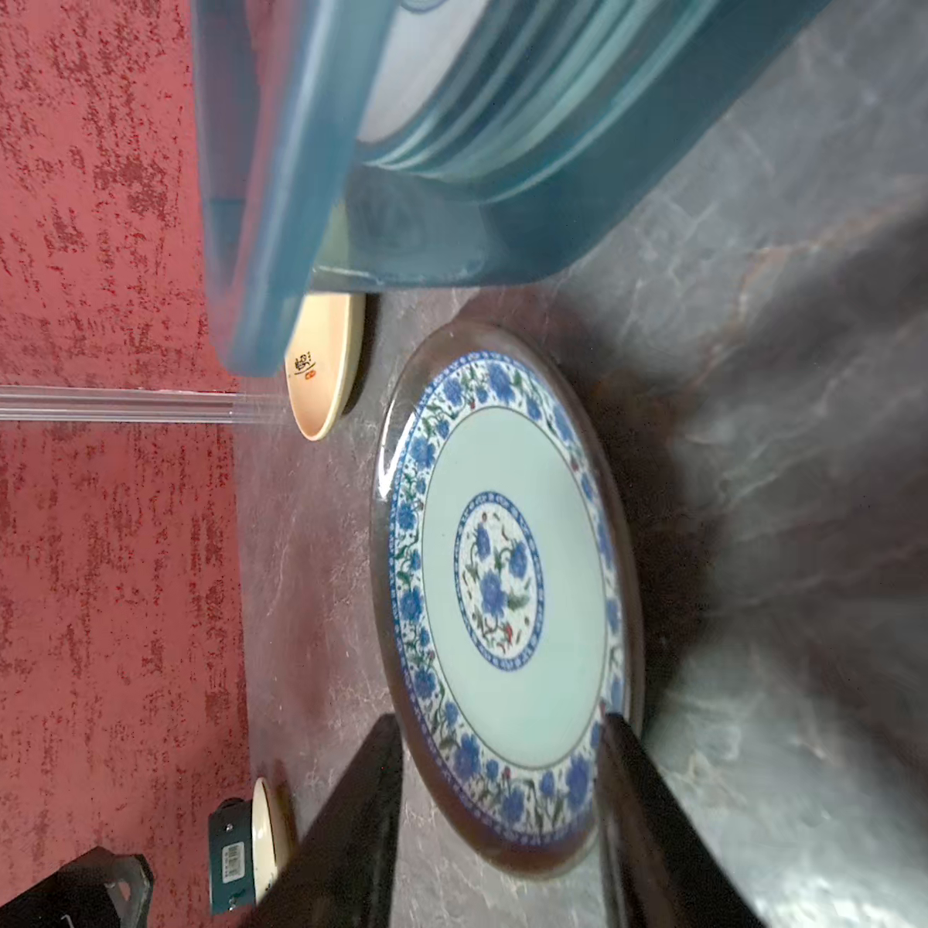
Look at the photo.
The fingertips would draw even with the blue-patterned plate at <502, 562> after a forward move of 7 cm.
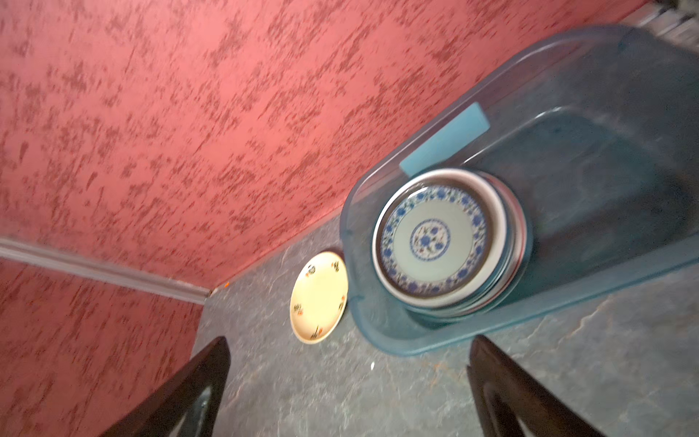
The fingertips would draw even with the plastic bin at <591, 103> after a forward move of 24 cm.
